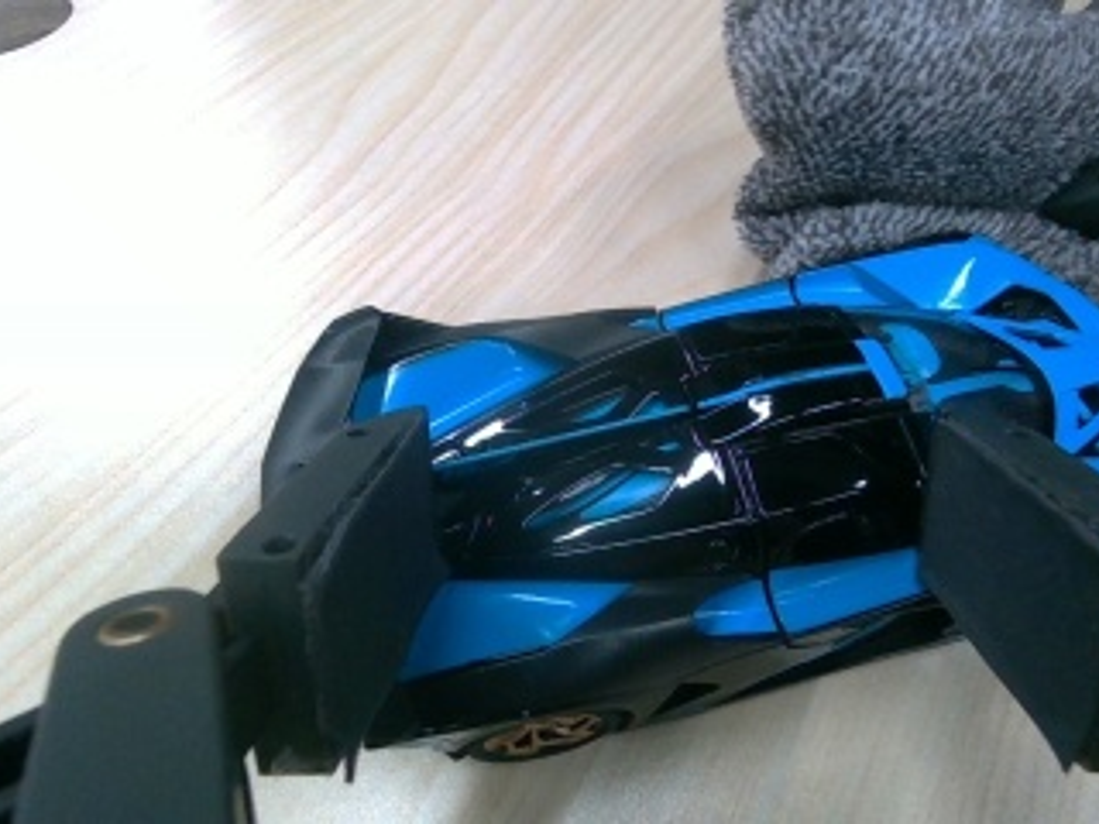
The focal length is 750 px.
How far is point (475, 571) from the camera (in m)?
0.090
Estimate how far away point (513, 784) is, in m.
0.111
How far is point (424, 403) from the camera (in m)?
0.101
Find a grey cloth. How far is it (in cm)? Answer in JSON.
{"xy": [932, 108], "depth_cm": 13.5}
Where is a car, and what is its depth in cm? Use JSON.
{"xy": [674, 454], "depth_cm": 9.9}
